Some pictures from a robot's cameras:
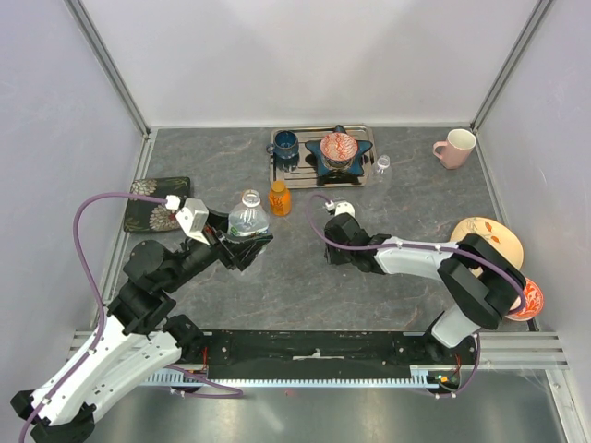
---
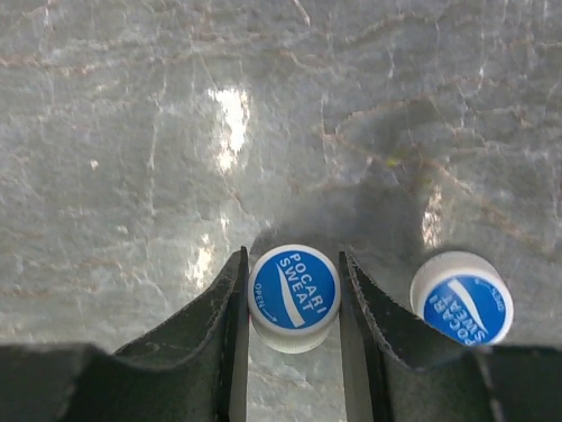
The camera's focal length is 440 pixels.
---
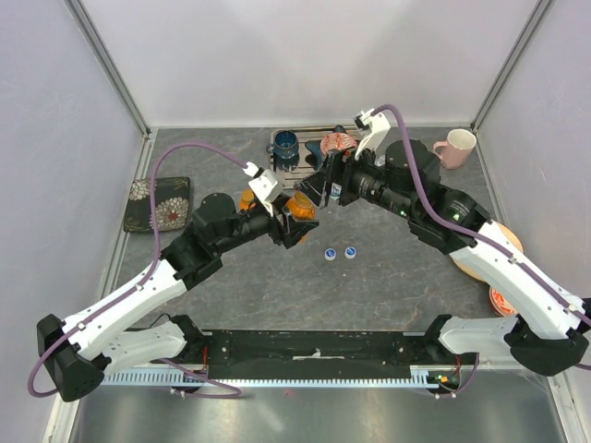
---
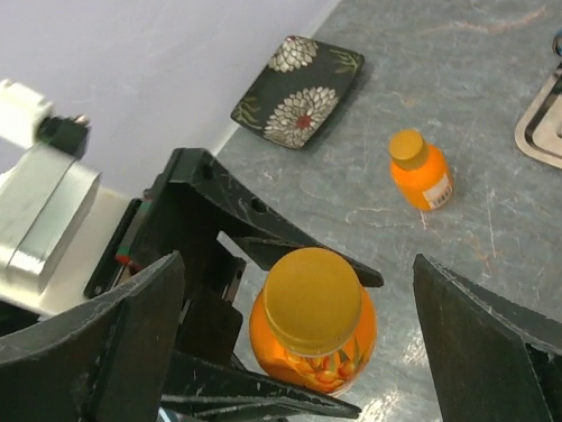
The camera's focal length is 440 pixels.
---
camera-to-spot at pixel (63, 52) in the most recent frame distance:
62.8 cm
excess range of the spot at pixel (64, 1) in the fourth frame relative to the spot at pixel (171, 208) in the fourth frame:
39.1 cm
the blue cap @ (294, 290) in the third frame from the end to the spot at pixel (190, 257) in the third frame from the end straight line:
5.3 cm
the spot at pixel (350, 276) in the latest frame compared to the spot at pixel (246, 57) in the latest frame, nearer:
the spot at pixel (350, 276) in the latest frame
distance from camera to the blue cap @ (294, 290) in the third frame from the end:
12.6 cm
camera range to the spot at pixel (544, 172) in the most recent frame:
49.6 cm
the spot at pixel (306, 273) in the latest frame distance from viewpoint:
17.9 cm
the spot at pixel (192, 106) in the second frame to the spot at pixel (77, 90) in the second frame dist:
4.4 cm
